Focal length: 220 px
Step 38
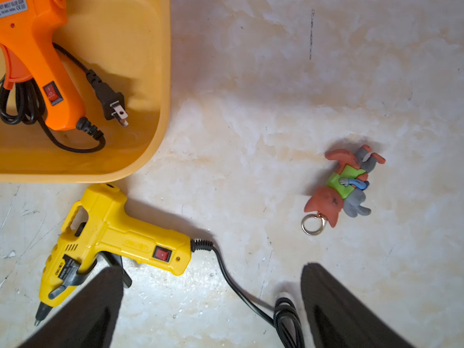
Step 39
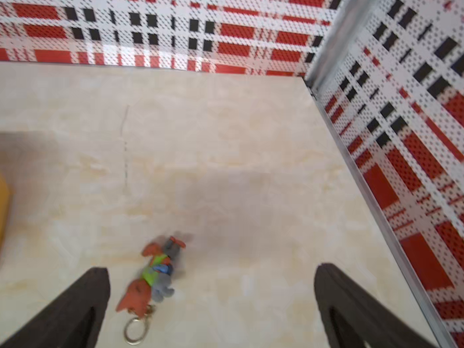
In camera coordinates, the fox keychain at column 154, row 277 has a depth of 23 cm.
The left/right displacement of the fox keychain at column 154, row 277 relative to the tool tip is 6 cm to the left.
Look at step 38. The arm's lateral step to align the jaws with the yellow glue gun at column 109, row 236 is 9 cm to the left.
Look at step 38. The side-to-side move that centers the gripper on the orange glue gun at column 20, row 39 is 15 cm to the left.
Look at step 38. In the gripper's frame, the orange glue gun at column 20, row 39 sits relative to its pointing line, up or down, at 9 cm up.
